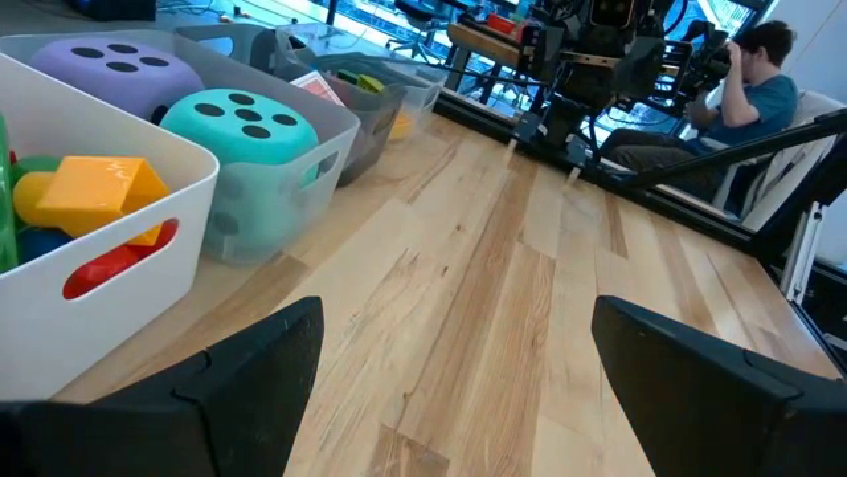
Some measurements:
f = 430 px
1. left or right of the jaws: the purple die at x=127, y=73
Left for the purple die at x=127, y=73.
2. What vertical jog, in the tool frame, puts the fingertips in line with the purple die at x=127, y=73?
It's 0.064 m up in the gripper's frame.
